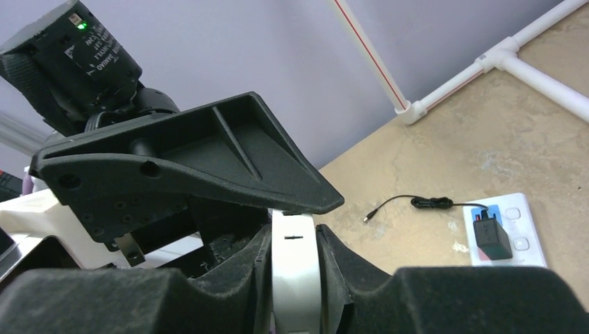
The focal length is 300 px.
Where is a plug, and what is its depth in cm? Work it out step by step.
Pixel: (492, 236)
Edge pixels: (477, 220), (507, 258)
Size in pixels = sqrt((507 - 477)^2 + (258 - 220)^2) = 48 px
Real size ≈ 5.8 cm
Depth = focal length * real size / size in pixels = 300 * 5.8 / 48 = 36.2 cm
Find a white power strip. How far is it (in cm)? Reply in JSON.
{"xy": [508, 205], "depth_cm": 40.3}
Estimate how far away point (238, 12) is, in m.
0.515
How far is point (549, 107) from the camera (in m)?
0.466
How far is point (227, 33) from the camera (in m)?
0.532
